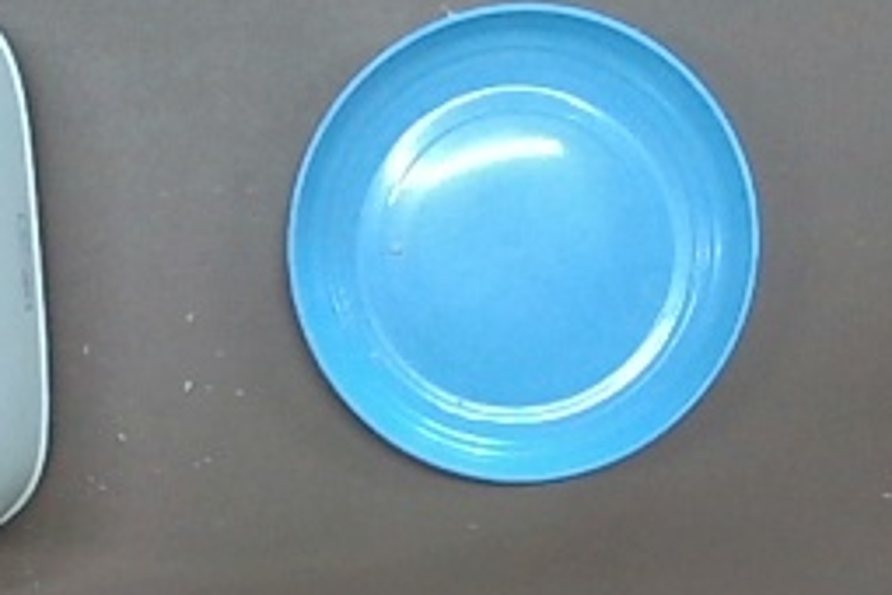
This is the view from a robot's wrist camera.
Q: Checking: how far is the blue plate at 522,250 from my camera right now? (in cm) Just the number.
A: 58.6
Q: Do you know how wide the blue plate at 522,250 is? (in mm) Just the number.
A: 198
